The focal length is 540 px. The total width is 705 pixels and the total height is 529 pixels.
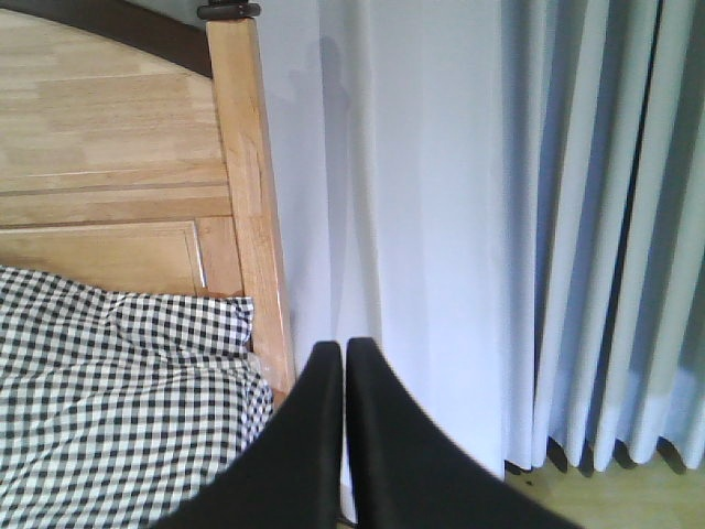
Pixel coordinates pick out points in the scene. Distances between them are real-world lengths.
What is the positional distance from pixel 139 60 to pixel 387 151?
403 millimetres

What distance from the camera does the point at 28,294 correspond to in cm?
85.0

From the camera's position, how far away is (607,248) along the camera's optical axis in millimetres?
1060

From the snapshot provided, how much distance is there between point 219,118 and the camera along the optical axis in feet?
2.70

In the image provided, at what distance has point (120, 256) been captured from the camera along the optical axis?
0.91 meters

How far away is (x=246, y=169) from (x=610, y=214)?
2.251ft

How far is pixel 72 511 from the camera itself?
61.9 centimetres

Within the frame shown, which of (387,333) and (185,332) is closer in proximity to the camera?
(185,332)

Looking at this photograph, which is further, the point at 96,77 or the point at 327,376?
the point at 96,77

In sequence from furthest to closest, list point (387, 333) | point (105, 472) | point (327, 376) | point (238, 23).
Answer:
point (387, 333)
point (238, 23)
point (105, 472)
point (327, 376)

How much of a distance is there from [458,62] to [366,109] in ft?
0.57

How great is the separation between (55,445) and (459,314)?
66.6 centimetres

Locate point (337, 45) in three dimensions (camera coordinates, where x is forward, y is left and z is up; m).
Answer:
(0.892, 0.005, 0.317)

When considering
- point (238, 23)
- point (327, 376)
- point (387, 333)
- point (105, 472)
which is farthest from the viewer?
point (387, 333)

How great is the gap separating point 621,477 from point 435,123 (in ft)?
3.10

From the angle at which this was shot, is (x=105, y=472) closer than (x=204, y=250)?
Yes

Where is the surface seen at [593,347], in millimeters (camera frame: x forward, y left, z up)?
(1143, -524, -223)

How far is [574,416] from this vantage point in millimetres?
1215

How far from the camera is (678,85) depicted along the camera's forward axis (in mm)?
973

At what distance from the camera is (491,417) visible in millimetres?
1044

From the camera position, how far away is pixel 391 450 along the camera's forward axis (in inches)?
2.98

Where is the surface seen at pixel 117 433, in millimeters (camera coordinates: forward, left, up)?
(713, 289, -250)

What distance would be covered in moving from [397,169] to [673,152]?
1.806ft
